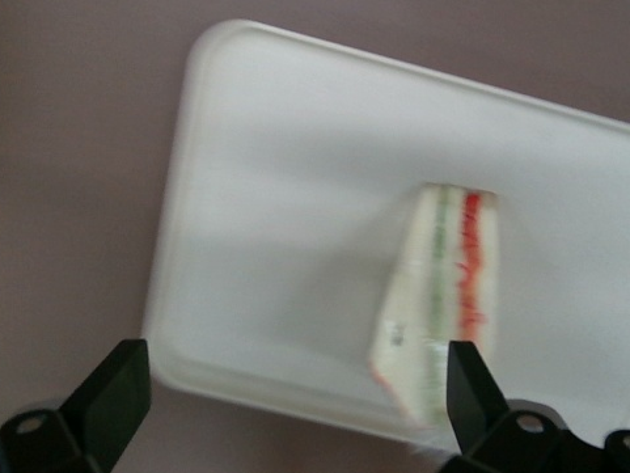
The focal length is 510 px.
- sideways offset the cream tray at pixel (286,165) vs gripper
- Estimate: 22 millimeters to the left.
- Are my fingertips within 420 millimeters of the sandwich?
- yes
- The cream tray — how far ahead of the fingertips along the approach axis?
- 176 millimeters ahead.
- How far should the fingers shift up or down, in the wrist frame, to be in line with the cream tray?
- Should be 36 millimeters up.
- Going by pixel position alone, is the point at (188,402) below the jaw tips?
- Yes.
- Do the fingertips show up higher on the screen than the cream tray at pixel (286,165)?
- No.
